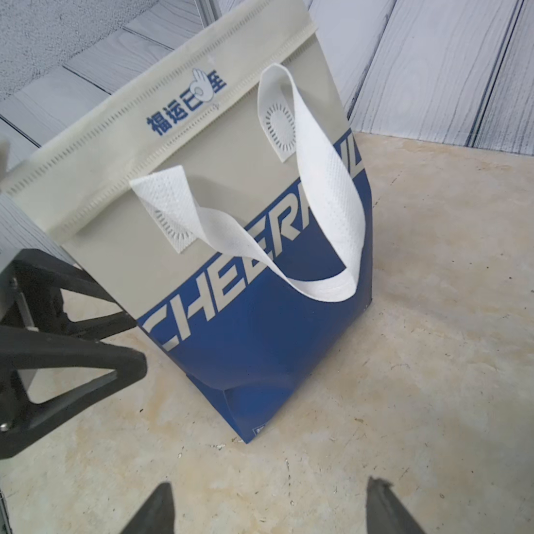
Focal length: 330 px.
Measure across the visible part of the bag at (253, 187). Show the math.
True size: about 18.3 cm
Endpoints: (126, 310), (341, 104)
Apparent size = sqrt((341 - 126)^2 + (310 - 104)^2) = 298 px
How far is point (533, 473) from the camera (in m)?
0.24
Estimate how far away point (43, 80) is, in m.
0.50
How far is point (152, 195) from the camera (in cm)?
16.1
